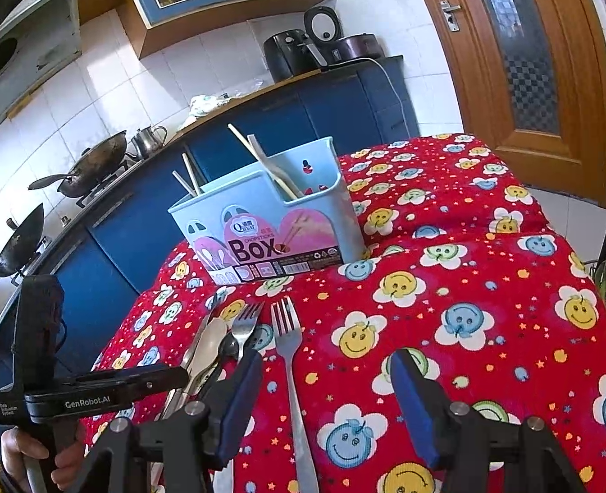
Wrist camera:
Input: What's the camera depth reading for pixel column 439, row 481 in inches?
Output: The distance between the camera and pixel column 439, row 481 comes out to 3.3 in.
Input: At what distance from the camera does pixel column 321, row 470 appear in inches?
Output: In this image, the depth of pixel column 321, row 470 is roughly 4.4 in.
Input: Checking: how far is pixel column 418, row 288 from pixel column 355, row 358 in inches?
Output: Going straight from pixel column 418, row 288 to pixel column 355, row 358 covers 2.8 in.
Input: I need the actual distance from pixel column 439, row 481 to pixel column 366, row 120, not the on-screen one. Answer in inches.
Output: The direct distance between pixel column 439, row 481 and pixel column 366, row 120 works out to 52.4 in.
